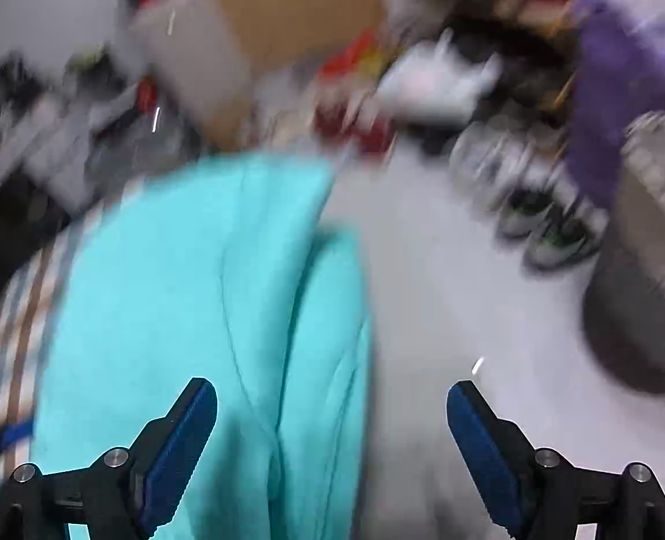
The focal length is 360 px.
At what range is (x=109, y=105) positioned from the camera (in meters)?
0.99

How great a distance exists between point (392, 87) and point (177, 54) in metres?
0.83

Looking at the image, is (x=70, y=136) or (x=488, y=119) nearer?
(x=488, y=119)

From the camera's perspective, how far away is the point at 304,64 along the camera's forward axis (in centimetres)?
147.0

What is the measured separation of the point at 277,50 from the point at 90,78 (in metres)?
0.94

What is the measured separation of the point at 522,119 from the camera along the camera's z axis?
2.526ft

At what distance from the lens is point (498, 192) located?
66.5 centimetres

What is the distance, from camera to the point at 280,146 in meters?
1.09

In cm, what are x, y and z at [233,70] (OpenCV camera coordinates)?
(-38.2, -77.2, 118.7)

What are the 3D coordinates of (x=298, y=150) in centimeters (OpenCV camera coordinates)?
(-10.3, -36.4, 104.2)

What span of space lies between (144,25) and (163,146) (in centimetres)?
48.9

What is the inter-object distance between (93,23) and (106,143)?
2.512ft

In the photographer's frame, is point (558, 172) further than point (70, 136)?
No

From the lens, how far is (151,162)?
1177 millimetres

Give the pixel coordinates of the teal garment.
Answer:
(208,321)

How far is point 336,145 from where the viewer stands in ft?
3.22

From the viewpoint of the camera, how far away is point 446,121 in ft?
2.72
